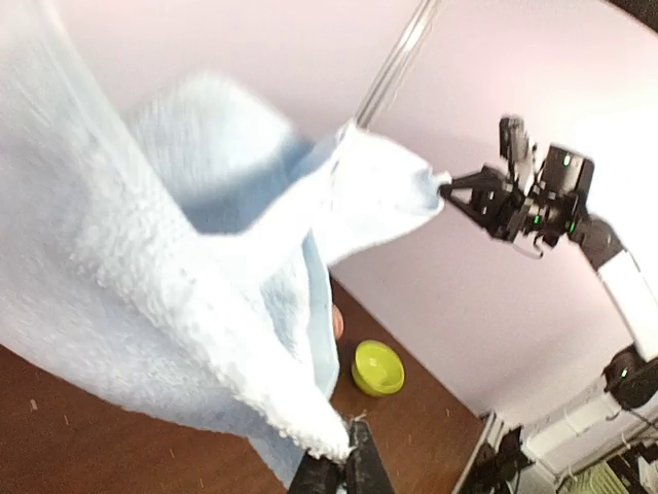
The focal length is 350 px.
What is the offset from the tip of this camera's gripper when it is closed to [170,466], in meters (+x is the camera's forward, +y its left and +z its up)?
(0.272, 0.223, -0.224)

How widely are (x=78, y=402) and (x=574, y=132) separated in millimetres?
971

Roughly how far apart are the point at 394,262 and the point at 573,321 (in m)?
0.459

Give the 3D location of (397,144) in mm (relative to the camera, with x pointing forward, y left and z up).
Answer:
(807, -146, 276)

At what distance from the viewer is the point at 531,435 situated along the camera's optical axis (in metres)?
0.492

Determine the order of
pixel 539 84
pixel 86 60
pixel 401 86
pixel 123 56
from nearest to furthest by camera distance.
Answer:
pixel 86 60, pixel 123 56, pixel 539 84, pixel 401 86

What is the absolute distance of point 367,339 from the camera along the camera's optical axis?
2.445 ft

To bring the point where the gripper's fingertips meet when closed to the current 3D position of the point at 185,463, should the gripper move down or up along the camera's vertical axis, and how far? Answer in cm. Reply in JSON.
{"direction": "down", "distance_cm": 22.4}

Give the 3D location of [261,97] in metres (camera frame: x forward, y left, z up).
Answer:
(0.590, 0.142, 0.299)

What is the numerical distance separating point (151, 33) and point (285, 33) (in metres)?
0.242

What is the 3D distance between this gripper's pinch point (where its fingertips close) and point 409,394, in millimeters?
644

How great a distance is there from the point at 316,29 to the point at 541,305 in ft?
2.371

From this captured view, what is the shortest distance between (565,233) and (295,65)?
0.543 meters

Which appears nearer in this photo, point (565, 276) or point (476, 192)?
point (476, 192)

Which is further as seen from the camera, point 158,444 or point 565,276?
point 565,276

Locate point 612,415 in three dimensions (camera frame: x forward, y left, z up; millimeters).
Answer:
(395, -440, -252)

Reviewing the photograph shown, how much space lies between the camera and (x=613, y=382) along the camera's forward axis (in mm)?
399

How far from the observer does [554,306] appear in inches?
25.16

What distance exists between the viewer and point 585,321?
60.0 cm

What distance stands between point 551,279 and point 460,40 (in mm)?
569

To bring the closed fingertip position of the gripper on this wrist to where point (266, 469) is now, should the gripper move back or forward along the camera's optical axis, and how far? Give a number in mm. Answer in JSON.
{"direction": "forward", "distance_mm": 336}

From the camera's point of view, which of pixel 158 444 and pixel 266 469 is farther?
pixel 266 469

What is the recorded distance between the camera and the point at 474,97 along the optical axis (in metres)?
0.666

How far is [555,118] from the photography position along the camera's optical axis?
1.882ft

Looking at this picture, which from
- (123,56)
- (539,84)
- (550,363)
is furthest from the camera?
(550,363)

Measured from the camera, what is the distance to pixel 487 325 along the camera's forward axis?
74.1cm

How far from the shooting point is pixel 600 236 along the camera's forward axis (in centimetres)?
36.0
